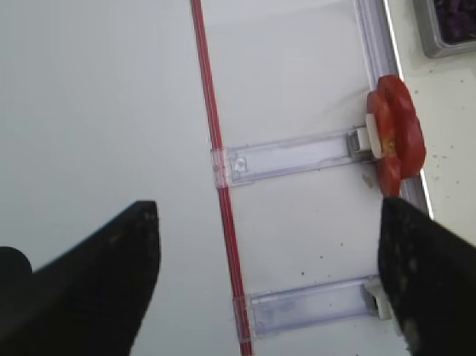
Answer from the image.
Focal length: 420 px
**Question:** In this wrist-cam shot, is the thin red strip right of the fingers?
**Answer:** nope

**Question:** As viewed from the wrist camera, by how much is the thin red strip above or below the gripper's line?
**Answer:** 7.6 in down

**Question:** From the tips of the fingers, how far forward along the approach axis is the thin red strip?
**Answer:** 8.7 in

